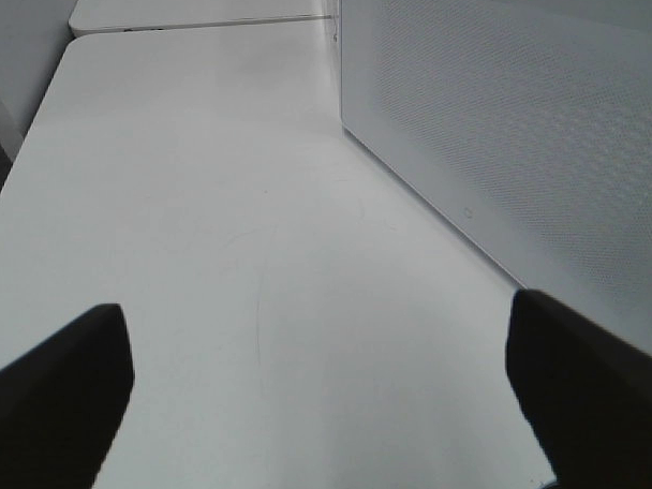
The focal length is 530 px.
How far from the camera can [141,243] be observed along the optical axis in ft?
1.535

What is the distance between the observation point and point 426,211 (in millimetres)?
476

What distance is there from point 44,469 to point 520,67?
0.317m

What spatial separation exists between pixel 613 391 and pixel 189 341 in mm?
357

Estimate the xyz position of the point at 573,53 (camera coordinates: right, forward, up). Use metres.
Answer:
(0.133, 0.283, 0.103)

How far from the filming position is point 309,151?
53.3 cm

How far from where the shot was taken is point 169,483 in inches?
13.59

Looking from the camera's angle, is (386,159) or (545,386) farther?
(386,159)

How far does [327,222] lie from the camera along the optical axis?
474mm

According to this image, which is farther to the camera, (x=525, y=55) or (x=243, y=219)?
(x=243, y=219)

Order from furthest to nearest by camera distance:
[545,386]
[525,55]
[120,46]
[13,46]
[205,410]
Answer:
[120,46]
[13,46]
[205,410]
[525,55]
[545,386]

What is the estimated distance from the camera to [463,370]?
38.3 cm

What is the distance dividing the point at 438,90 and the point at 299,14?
0.384m

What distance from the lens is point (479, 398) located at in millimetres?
370

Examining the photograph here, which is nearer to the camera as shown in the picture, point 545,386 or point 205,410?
point 545,386

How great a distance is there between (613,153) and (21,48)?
0.610 meters

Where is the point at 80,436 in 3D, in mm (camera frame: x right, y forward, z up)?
(-45, 100, -35)

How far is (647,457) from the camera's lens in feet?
0.254

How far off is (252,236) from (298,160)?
0.342 feet

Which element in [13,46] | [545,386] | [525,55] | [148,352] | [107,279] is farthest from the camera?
[13,46]

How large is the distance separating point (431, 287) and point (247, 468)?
190mm

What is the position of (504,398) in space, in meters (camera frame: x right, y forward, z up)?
(0.121, 0.370, -0.104)

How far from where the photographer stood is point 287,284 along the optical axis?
1.426 ft
